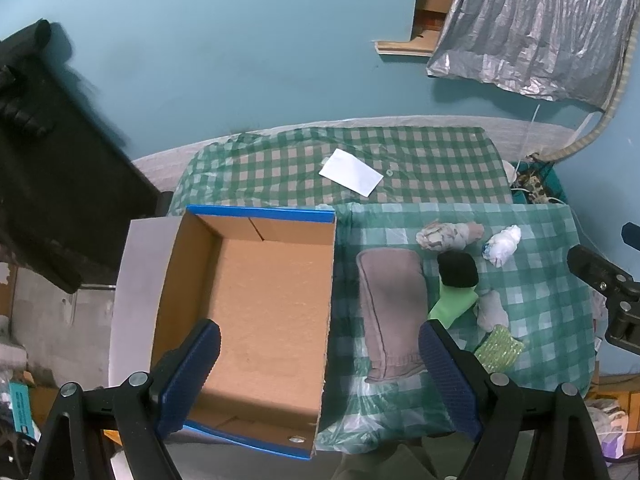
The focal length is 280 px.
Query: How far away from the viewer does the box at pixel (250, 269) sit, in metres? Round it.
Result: The camera is 0.45m from the box at pixel (250, 269).
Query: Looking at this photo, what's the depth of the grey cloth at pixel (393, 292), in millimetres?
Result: Its depth is about 390mm.
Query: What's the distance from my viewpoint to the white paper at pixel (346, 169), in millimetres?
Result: 897mm.
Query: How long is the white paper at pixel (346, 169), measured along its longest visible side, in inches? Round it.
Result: About 7in.
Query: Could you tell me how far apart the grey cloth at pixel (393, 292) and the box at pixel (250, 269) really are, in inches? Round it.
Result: Approximately 9in.
